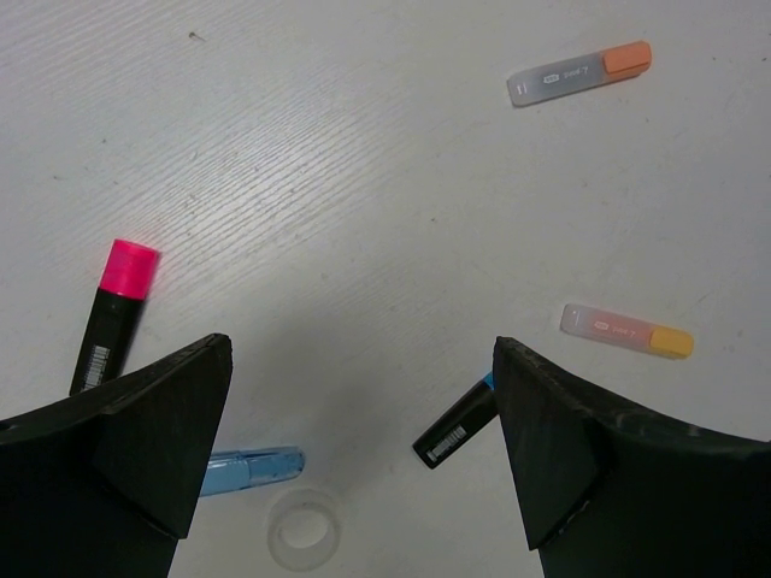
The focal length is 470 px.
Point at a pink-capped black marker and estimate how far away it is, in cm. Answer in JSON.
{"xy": [116, 313], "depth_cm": 29.1}
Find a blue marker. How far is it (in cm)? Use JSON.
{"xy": [248, 469], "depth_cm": 31.9}
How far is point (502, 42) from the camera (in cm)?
34.8
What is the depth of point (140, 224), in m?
0.304
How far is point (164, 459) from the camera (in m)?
0.104
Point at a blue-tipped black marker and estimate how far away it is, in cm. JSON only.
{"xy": [457, 424], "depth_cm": 34.8}
